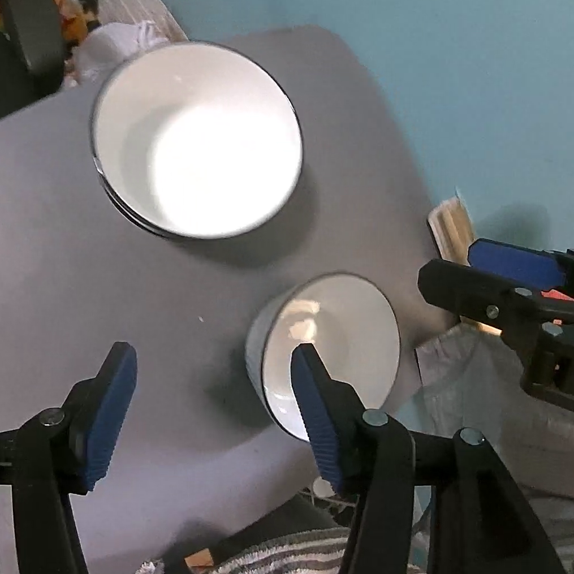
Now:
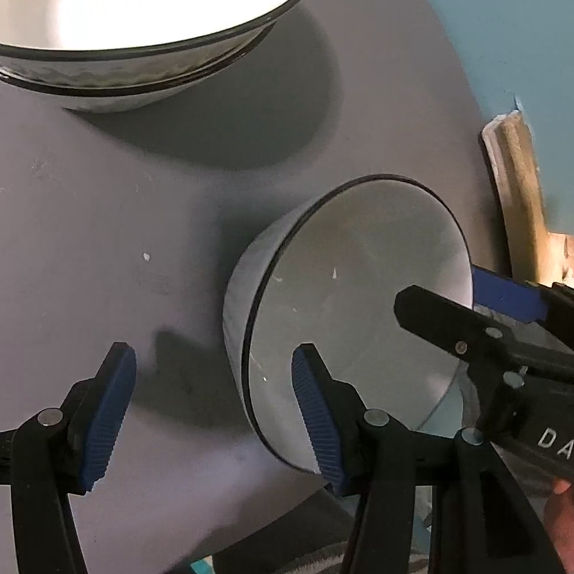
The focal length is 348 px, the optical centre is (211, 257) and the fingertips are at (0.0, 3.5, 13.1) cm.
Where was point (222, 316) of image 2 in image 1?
[244, 352]
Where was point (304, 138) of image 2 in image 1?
[295, 244]
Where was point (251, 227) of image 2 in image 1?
[262, 299]
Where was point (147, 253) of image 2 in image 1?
[201, 317]
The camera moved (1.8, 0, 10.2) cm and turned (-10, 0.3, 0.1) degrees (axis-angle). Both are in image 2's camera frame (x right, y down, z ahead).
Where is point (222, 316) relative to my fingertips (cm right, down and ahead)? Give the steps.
Same point in image 1: (244, 352)
Lens distortion: too large to triangulate
Depth ≈ 13.7 cm
Right of the camera = (x - centre x) × depth / focal length = (222 - 211) × 13.7 / 348 = 0.4 cm
Down from the camera = (y - centre y) × depth / focal length = (316 - 257) × 13.7 / 348 = 2.3 cm
Offset = (right, down, depth) - fingertips = (0.4, 2.3, 13.7) - (0.0, 3.5, 13.1) = (0.4, -1.2, 0.6) cm
Between the fingers? maybe
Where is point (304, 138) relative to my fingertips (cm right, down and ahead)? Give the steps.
Same point in image 1: (295, 244)
Lens distortion: too large to triangulate
Depth ≈ 14.5 cm
Right of the camera ≈ 4.1 cm
Down from the camera ≈ -5.3 cm
Offset = (right, down, depth) - fingertips = (4.1, -5.3, 14.5) - (0.0, 3.5, 13.1) = (4.1, -8.8, 1.4) cm
Between the fingers? no
